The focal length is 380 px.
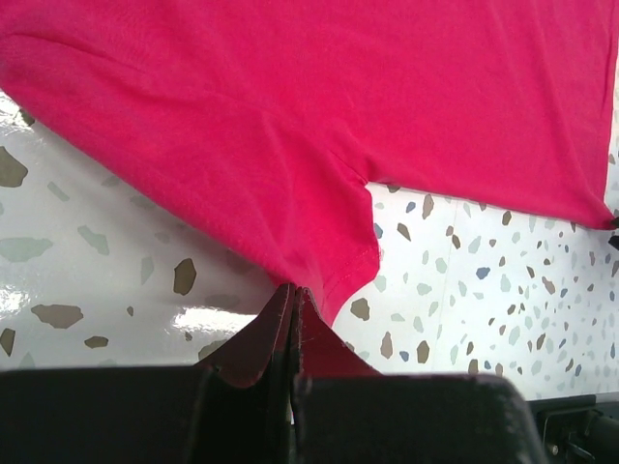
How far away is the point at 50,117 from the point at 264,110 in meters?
0.107

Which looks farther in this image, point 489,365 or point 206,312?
point 489,365

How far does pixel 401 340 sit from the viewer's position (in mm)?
296

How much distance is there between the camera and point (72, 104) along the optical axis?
17.2 cm

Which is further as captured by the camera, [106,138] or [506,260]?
[506,260]

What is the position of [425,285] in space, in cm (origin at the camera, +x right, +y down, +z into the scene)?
(8.9, 4.1, 30.8)

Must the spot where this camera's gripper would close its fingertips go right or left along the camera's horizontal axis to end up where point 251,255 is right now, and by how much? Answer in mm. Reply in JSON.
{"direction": "left", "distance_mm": 27}

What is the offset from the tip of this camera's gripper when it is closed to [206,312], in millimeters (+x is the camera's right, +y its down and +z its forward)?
(-55, 21, 70)

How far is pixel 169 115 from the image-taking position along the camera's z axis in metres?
0.198

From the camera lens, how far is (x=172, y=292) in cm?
20.8

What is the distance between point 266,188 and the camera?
0.221 metres

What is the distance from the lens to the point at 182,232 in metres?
0.210

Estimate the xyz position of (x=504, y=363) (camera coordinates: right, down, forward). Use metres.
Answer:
(0.185, 0.126, 0.366)

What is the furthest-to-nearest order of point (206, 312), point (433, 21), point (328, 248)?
point (433, 21)
point (328, 248)
point (206, 312)

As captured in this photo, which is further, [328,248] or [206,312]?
[328,248]

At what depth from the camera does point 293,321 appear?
10.9 centimetres

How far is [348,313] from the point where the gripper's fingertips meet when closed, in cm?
12.9

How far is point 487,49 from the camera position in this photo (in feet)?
1.092

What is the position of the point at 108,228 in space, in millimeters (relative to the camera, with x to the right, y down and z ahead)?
(-106, -3, 191)

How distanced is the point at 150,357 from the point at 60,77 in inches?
5.69

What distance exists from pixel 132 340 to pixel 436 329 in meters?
0.232

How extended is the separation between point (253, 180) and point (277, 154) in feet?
0.071

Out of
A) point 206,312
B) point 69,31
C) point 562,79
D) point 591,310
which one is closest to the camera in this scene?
point 69,31

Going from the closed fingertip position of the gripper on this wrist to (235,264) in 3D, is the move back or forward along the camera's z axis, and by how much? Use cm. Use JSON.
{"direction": "forward", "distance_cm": 7.8}

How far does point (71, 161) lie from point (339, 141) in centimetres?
15.6

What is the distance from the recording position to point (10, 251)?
0.171 metres

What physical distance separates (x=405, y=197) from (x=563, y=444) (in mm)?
349
